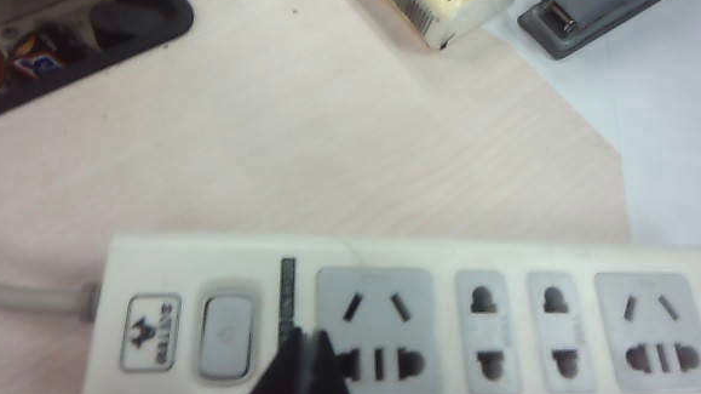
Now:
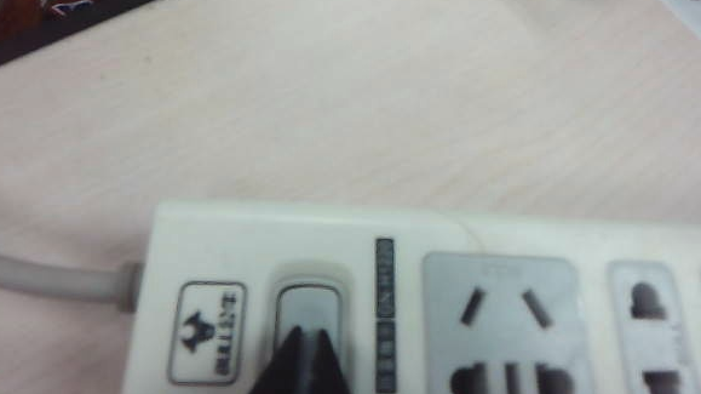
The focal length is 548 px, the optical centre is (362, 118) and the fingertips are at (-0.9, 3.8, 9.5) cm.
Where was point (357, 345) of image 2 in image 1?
[263, 339]
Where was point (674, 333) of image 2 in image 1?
[502, 323]
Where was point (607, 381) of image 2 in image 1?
[449, 359]
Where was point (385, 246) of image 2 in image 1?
[288, 264]
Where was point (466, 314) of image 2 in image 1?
[348, 313]
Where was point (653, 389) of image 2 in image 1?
[483, 364]
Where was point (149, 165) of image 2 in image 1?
[105, 204]
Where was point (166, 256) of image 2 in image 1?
[119, 276]
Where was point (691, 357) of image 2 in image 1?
[513, 340]
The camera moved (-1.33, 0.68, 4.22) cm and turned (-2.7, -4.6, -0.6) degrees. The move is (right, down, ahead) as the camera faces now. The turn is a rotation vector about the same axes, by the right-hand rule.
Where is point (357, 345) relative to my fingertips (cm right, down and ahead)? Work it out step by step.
Match in image 1: (263, 339)
Lens distortion: small
Without the rotation = (263, 339) rotated by (2.7, 4.6, 0.6) degrees = (307, 306)
Disparity in x = 307 - 357 = -50 px
Pixels from centre = 307 - 362 = -55 px
Depth = (focal length * move right - pixels from centre * move ahead) / disparity = (548 * (-1.33) - (-55) * 4.22) / (-50) = (-728.84 - (-232.1)) / (-50) = -496.74 / (-50) = 9.9 cm
Right of the camera = (x - centre x) * depth / focal length = (357 - 362) * 9.9 / 548 = -0.1 cm
Down from the camera = (y - centre y) * depth / focal length = (345 - 118) * 9.9 / 548 = 4.1 cm
Offset = (right, down, depth) - fingertips = (-0.1, 4.1, 9.9) - (-0.9, 3.8, 9.5) = (0.8, 0.3, 0.4) cm
Between the fingers? yes
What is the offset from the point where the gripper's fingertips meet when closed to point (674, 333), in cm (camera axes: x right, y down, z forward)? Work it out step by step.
Match in image 1: (502, 323)
Lens distortion: small
Without the rotation = (502, 323) rotated by (2.7, 4.6, 0.6) degrees = (545, 300)
Disparity in x = 545 - 674 = -129 px
Pixels from centre = 545 - 362 = 183 px
Depth = (focal length * move right - pixels from centre * move ahead) / disparity = (548 * (-1.33) - 183 * 4.22) / (-129) = (-728.84 - 772.26) / (-129) = -1501.1 / (-129) = 11.6 cm
Right of the camera = (x - centre x) * depth / focal length = (674 - 362) * 11.6 / 548 = 6.6 cm
Down from the camera = (y - centre y) * depth / focal length = (333 - 118) * 11.6 / 548 = 4.6 cm
Offset = (right, down, depth) - fingertips = (6.6, 4.6, 11.6) - (-0.9, 3.8, 9.5) = (7.5, 0.8, 2.1) cm
Between the fingers? no
